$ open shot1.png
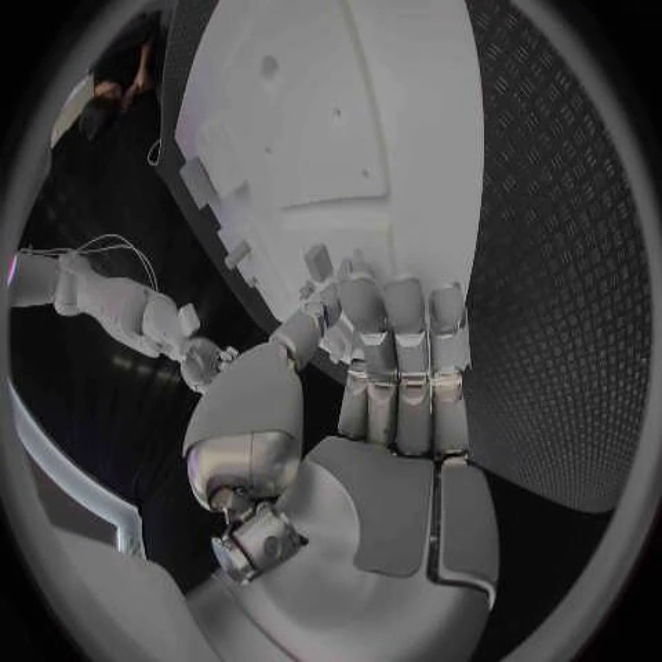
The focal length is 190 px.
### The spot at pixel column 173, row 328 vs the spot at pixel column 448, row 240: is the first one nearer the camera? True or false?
False.

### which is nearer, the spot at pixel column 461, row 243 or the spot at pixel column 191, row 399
spot at pixel column 461, row 243

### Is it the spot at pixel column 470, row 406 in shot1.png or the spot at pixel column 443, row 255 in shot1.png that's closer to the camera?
spot at pixel column 443, row 255 in shot1.png

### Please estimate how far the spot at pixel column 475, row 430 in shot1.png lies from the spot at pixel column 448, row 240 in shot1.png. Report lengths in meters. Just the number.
0.223

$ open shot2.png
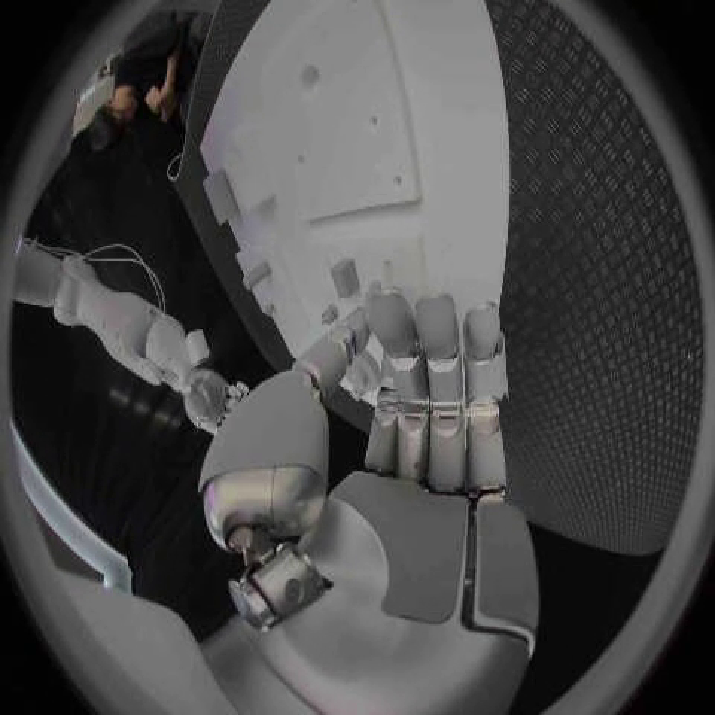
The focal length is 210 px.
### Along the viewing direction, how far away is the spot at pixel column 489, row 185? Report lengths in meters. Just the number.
0.076

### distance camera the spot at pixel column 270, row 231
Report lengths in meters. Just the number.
0.215

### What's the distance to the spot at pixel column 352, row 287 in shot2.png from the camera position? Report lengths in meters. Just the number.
0.160

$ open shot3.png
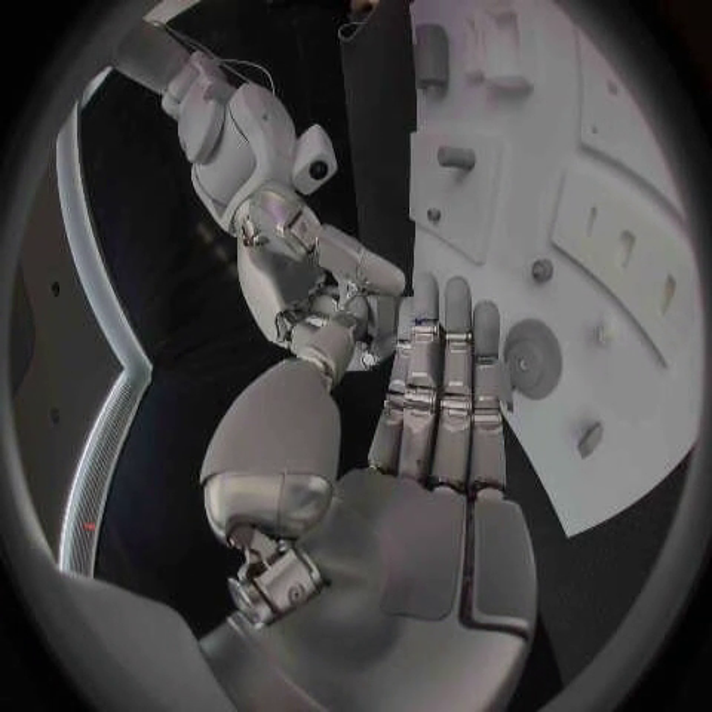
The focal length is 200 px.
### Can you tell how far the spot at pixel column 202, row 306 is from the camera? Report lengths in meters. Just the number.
1.186

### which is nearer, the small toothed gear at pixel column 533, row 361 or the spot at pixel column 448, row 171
small toothed gear at pixel column 533, row 361

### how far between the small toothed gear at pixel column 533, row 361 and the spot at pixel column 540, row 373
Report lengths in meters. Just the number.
0.011

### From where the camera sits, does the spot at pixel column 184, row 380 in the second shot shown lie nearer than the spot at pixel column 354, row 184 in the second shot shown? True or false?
False.

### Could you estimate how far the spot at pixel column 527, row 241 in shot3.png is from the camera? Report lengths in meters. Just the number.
0.124

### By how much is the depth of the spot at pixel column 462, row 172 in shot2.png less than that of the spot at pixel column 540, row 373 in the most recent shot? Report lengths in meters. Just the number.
0.049

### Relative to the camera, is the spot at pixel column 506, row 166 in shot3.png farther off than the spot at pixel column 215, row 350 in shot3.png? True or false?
False.

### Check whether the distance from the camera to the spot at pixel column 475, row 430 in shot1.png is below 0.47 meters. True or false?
True.

